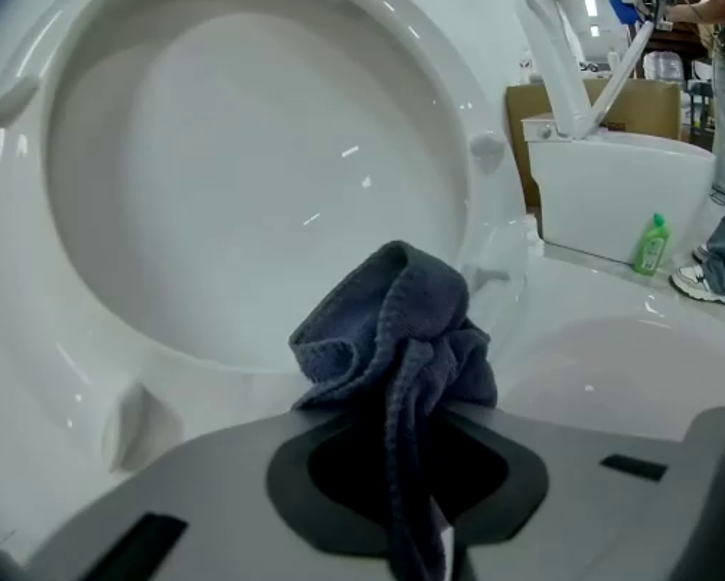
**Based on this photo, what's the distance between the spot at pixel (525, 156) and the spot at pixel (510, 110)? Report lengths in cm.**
24.9 cm

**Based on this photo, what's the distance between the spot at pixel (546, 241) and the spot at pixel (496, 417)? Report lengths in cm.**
99.6 cm

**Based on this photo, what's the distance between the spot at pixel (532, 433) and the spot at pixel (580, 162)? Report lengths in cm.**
85.5 cm

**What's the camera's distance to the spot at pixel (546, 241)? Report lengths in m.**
0.707 m

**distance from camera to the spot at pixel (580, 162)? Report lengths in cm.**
41.9 cm

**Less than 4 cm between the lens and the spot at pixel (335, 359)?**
no

